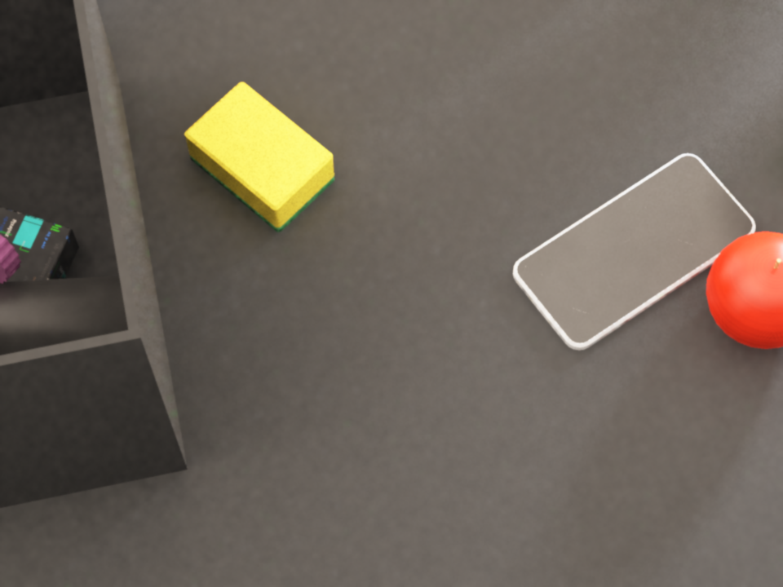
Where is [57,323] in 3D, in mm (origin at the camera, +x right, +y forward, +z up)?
(-208, 1108, -19)

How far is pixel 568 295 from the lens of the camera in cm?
119.2

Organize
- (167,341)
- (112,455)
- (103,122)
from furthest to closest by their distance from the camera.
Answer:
(167,341), (112,455), (103,122)

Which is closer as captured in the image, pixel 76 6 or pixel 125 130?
pixel 76 6

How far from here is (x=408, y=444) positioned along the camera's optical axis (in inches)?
45.61

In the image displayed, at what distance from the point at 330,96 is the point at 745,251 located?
1.048 feet

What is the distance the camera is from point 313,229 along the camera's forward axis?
4.015 ft

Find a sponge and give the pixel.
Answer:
[260, 156]

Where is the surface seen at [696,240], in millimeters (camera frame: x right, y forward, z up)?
(208, 1208, 36)

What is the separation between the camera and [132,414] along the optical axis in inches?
41.26

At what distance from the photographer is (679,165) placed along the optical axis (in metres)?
1.232

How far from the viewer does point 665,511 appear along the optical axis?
1138mm

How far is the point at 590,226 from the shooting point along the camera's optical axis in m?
1.213

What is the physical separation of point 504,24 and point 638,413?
0.311 m

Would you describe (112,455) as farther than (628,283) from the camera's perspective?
No

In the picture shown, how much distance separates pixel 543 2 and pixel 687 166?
0.557ft

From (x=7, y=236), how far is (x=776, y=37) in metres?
0.563

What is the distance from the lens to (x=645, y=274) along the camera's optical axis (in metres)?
1.198
